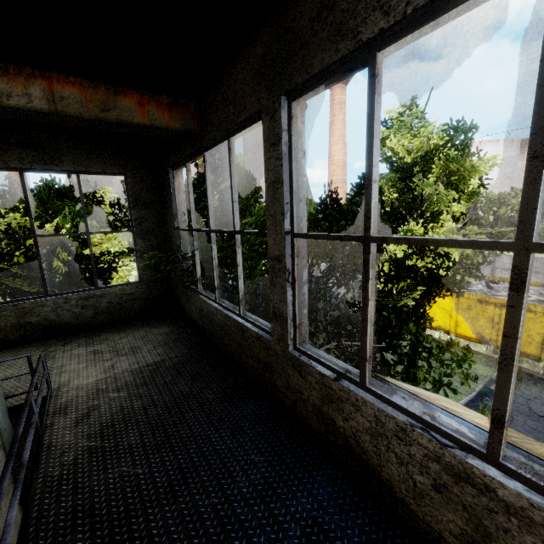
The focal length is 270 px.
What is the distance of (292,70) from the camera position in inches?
94.8

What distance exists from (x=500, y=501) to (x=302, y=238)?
2.27 meters

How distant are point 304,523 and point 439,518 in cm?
101

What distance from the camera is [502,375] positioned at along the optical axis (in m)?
1.52

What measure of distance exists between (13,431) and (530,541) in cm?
555

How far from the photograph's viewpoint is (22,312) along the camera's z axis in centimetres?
562

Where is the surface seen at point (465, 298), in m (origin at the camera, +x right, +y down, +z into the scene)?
(10.08, 1.40, 14.18)

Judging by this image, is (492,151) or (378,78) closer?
(378,78)

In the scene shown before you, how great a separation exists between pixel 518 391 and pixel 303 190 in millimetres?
12869

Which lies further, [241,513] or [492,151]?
[492,151]

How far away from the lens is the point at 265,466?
2715 millimetres

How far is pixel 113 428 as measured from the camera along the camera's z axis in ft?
10.8

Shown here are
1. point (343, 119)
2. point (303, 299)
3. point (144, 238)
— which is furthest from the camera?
point (343, 119)

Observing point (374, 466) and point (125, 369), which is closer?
point (374, 466)

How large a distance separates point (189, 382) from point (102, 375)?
1536 mm

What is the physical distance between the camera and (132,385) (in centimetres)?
415

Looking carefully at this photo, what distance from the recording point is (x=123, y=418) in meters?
3.46

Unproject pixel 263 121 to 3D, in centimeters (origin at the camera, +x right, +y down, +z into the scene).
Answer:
(-9, -158, 287)

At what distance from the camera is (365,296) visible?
87.0 inches

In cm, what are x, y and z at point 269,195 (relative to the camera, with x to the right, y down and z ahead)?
(-3, -83, 298)

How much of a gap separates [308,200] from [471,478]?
23.3 m

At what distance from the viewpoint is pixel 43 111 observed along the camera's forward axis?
125 inches

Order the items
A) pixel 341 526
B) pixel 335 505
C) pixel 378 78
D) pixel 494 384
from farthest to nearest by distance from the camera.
pixel 494 384, pixel 335 505, pixel 341 526, pixel 378 78
